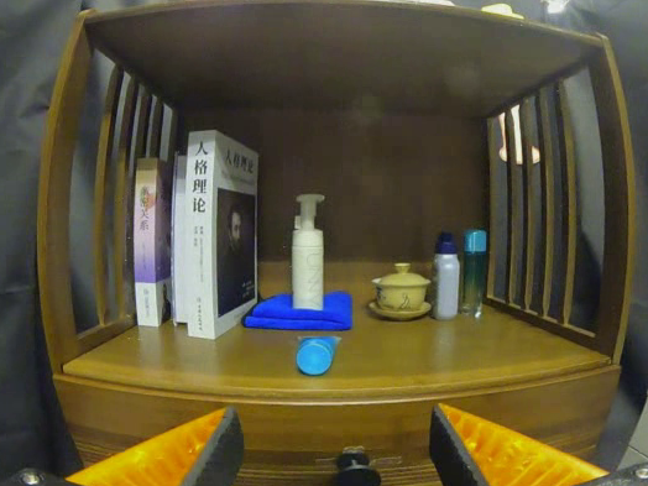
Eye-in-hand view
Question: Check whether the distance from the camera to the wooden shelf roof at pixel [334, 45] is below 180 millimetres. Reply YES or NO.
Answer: NO.

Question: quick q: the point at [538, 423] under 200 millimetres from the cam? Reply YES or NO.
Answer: NO.

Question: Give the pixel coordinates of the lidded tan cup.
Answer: [402, 289]

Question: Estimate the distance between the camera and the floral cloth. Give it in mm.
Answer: This photo doesn't show any floral cloth.

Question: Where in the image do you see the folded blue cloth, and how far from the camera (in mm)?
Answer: [287, 317], 509 millimetres

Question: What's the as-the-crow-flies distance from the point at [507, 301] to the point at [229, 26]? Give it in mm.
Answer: 564 millimetres.

